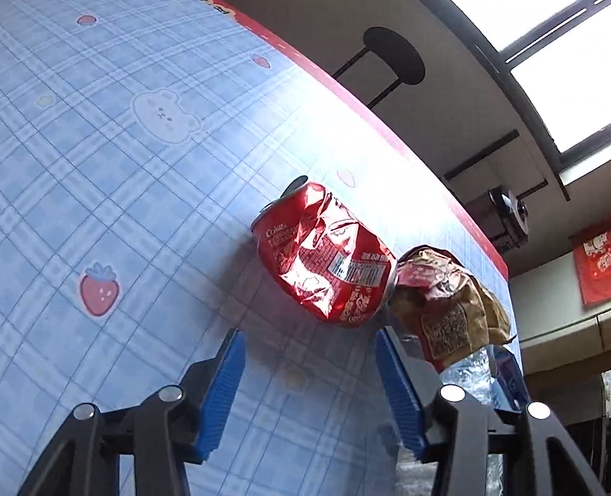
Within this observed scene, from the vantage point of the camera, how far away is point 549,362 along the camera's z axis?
1294 mm

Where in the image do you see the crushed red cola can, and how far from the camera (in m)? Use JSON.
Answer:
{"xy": [326, 259], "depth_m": 0.202}

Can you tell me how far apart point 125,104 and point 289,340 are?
0.23 meters

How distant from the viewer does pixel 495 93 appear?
0.95 metres

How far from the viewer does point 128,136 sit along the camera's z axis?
0.19 meters

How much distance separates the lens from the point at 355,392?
0.21 meters

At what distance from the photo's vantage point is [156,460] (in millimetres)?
47

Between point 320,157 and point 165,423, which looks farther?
point 320,157

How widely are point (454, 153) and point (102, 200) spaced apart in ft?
4.61

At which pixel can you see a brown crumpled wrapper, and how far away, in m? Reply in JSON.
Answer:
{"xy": [451, 309], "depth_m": 0.211}

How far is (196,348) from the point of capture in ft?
0.55

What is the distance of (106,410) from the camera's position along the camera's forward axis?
12.0cm

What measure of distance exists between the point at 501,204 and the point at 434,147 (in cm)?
41.2

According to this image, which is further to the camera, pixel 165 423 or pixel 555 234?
pixel 555 234

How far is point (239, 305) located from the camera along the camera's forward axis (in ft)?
0.64

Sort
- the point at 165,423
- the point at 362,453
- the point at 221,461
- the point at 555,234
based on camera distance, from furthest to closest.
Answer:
the point at 555,234
the point at 362,453
the point at 221,461
the point at 165,423

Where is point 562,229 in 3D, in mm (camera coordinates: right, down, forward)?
(1483, -126, 1306)

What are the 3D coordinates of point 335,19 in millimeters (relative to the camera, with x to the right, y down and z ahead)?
(103, -852, 903)

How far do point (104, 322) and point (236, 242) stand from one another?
0.10m

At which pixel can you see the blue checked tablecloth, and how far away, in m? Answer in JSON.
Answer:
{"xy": [63, 190], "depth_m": 0.150}
